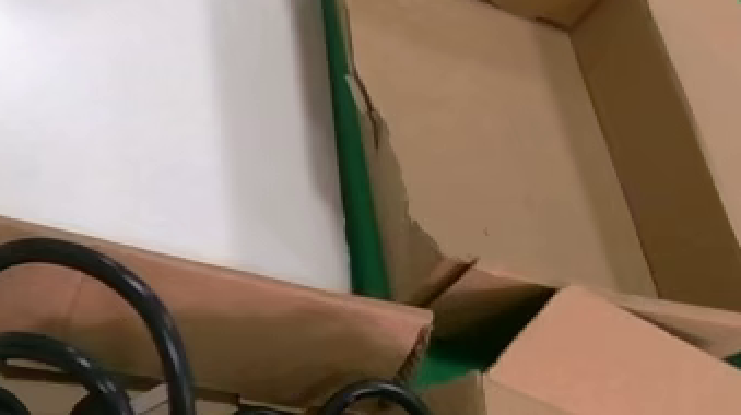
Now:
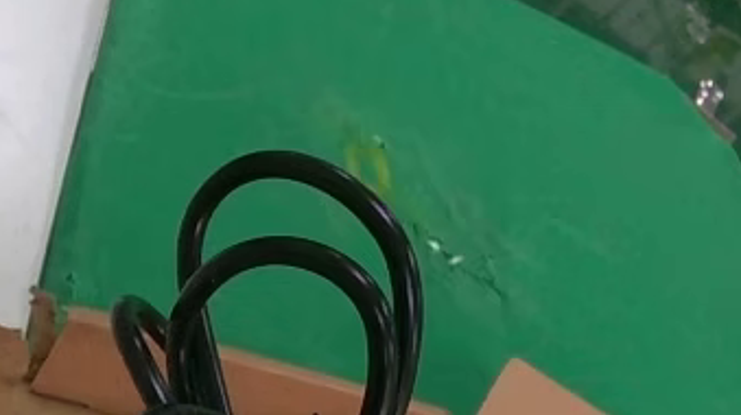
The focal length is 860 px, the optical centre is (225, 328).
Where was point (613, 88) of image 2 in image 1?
out of view
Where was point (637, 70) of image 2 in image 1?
out of view
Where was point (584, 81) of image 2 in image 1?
out of view
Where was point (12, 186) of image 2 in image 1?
out of view
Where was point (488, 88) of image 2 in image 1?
out of view
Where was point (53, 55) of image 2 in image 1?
out of view
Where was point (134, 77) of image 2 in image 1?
out of view
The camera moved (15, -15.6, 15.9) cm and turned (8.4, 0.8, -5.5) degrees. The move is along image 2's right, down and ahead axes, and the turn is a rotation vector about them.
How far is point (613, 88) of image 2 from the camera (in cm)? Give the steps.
In image 1: out of view, so can't triangulate
Depth ≈ 75.2 cm
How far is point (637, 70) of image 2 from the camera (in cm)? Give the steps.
In image 1: out of view, so can't triangulate
Depth ≈ 79.5 cm
